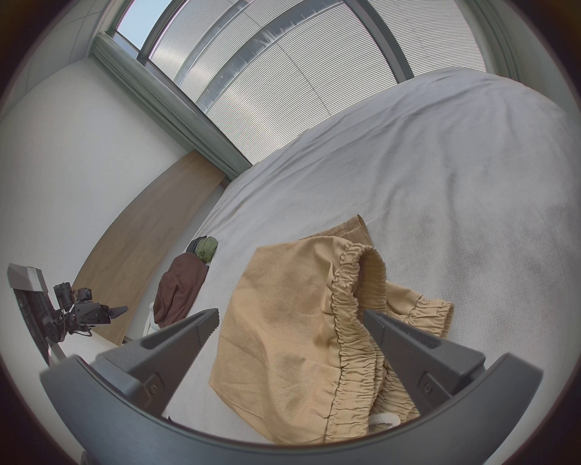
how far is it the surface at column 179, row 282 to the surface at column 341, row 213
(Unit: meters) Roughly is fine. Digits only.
0.54
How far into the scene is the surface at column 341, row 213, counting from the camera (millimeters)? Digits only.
253
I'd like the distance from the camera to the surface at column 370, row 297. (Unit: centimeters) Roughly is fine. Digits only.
11
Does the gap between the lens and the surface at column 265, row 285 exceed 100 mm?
yes
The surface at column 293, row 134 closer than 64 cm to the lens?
no
